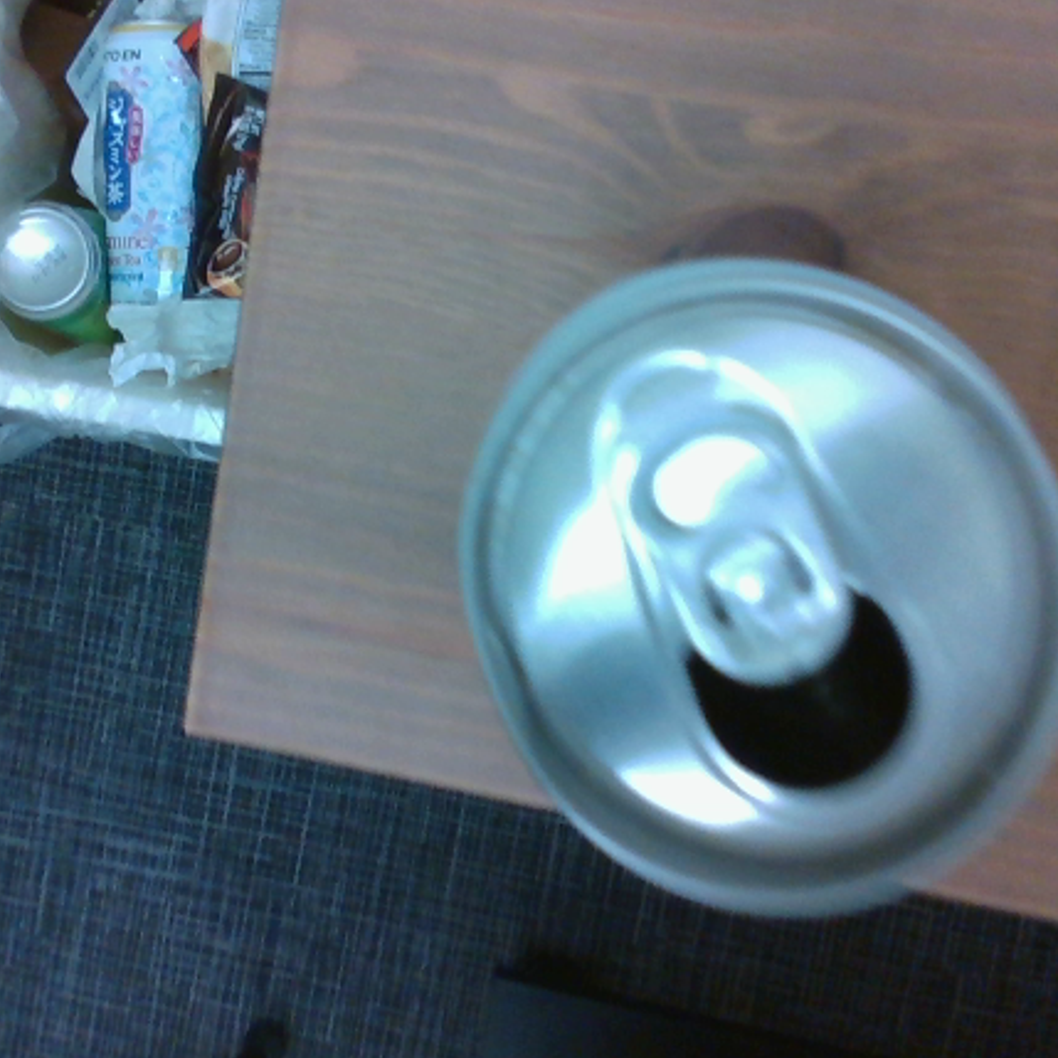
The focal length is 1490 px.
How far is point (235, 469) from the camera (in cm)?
29.0
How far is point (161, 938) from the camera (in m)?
1.100
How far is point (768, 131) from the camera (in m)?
0.271
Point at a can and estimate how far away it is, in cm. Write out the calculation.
Pixel: (53, 252)
Opposite edges: (56, 203), (56, 329)
Apparent span = 329 - 203 = 126 px
Physical span ≈ 6.0 cm
Distance from the camera = focal length * physical span / apparent span = 1490 * 6.0 / 126 = 71.0 cm
